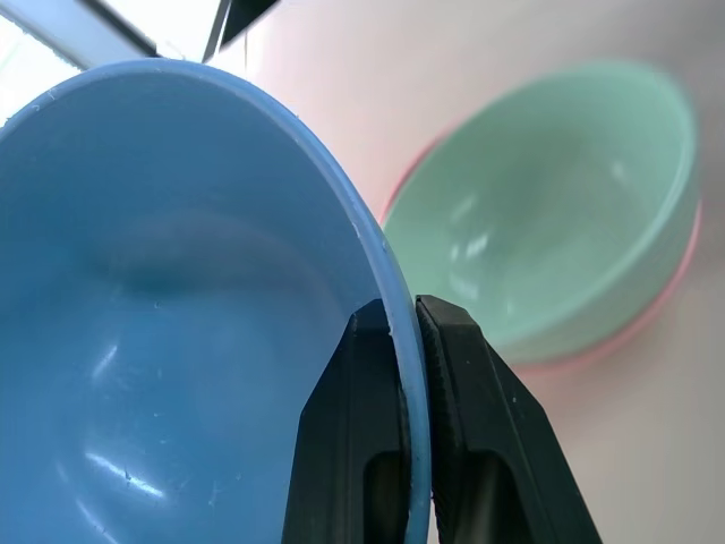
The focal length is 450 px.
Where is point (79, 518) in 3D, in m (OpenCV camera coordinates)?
(-0.086, 0.075, 0.134)

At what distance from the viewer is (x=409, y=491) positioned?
0.062 m

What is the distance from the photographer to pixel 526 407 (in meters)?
0.064

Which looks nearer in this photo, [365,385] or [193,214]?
[365,385]

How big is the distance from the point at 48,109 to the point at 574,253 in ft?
0.675

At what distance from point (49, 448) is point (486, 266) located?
0.662 feet

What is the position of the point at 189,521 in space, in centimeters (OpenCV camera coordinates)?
(-5.1, 7.3, 13.0)

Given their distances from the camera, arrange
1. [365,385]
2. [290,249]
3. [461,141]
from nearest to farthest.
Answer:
[365,385] → [290,249] → [461,141]

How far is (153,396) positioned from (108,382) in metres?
0.017

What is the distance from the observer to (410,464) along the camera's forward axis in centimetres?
6.2

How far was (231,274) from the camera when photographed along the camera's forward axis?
12.8cm

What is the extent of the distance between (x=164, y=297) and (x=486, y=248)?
167 mm

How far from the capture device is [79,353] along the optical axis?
14.2 cm

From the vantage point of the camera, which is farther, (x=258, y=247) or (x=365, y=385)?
(x=258, y=247)

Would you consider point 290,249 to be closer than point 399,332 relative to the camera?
No

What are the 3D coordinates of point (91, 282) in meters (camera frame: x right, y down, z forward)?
(-0.085, 0.003, 0.139)

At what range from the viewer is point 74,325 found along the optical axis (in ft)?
0.462

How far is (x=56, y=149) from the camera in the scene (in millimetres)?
109

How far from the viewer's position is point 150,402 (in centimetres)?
13.8

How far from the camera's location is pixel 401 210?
0.880ft

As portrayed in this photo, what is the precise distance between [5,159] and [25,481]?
9.7 cm

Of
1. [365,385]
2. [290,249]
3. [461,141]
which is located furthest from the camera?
[461,141]
